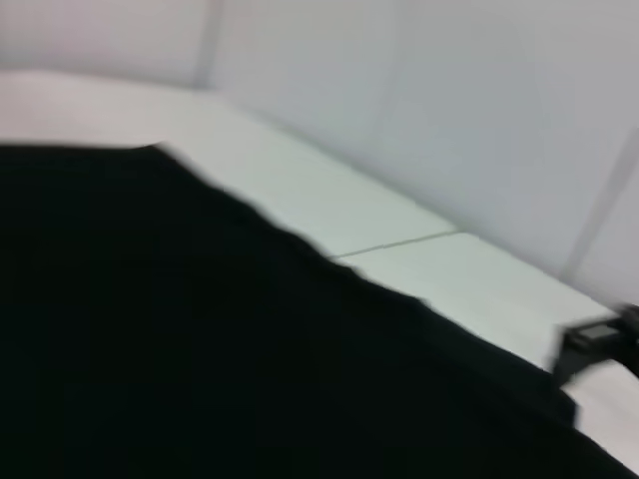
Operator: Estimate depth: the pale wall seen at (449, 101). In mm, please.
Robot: 951 mm.
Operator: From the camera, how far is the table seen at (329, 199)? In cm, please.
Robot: 83.3 cm.
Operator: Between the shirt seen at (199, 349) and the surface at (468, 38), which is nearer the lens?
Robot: The shirt seen at (199, 349).
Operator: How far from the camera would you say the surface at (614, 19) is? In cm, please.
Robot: 79.9 cm.
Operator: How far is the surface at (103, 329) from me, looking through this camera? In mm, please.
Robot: 399 mm.
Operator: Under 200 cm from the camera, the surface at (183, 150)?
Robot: Yep.
